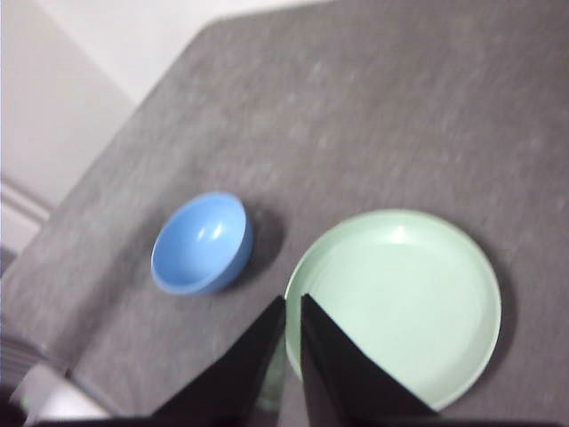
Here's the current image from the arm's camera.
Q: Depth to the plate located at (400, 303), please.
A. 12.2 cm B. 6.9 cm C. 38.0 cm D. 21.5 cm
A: C
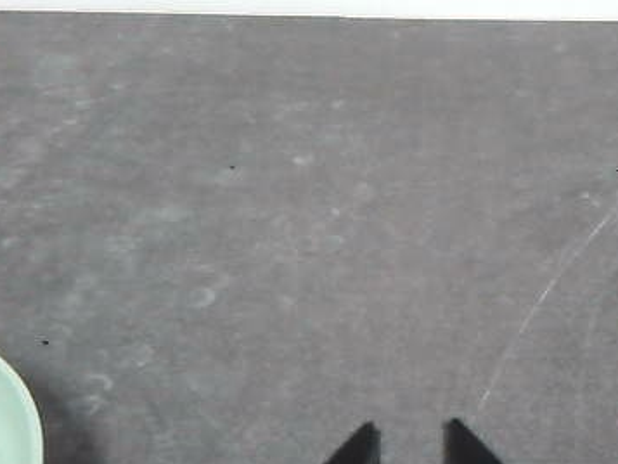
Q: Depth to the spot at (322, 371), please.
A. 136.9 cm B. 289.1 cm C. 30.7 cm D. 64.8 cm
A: C
